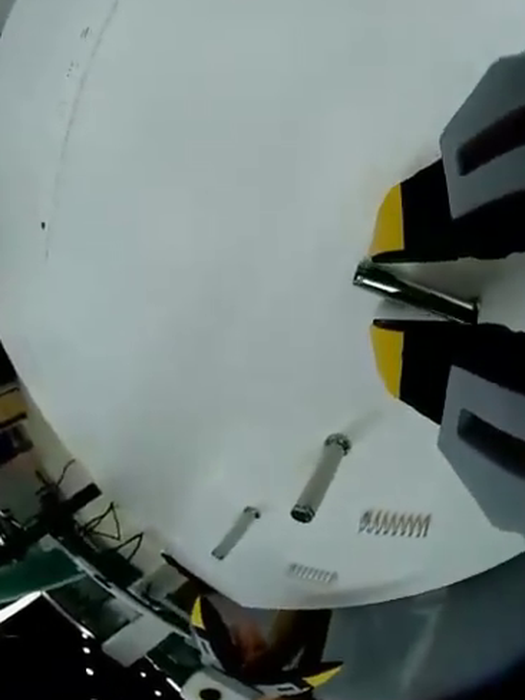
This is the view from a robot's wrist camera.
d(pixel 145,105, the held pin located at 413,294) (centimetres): 19.7
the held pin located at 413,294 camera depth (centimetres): 11.5
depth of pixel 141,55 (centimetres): 12.2
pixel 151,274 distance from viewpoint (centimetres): 19.7
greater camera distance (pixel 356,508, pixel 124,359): pixel 124,359
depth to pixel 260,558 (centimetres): 30.6
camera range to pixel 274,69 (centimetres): 10.1
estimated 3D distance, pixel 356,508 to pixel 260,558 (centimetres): 18.9
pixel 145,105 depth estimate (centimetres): 14.0
